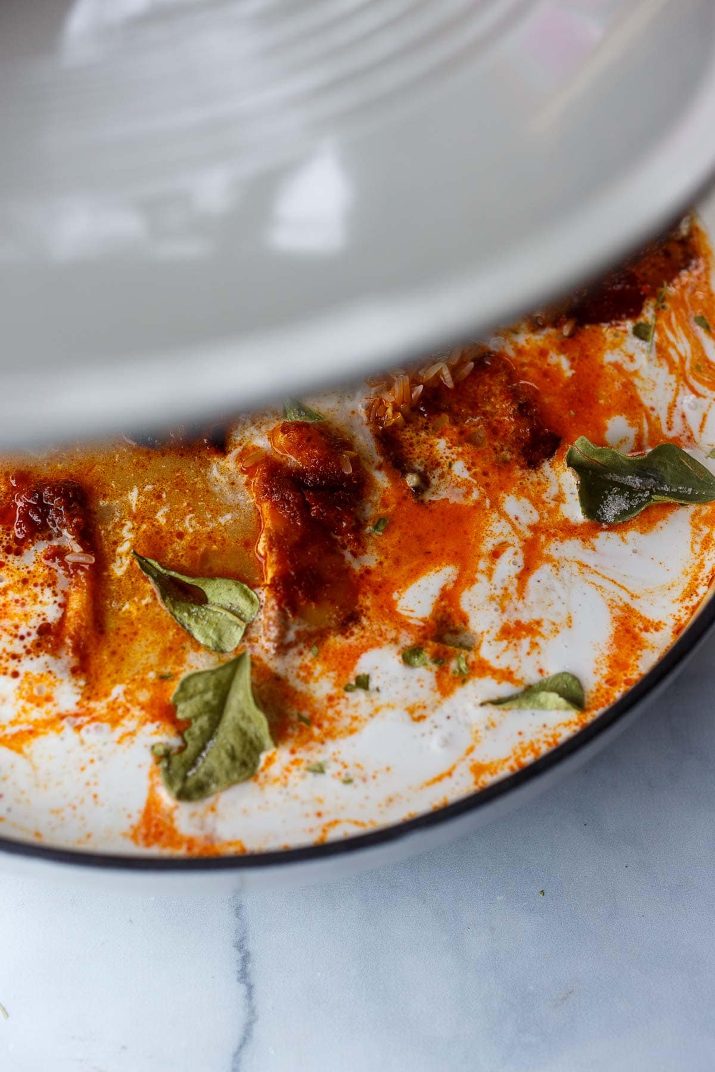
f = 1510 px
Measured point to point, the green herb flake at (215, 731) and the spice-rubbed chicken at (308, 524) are 6.8 cm apart.
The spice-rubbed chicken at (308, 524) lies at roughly 42.7 cm from the camera.
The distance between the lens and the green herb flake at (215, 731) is 39.2 cm.
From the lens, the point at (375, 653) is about 41.2 cm away.
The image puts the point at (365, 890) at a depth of 41.3 cm.
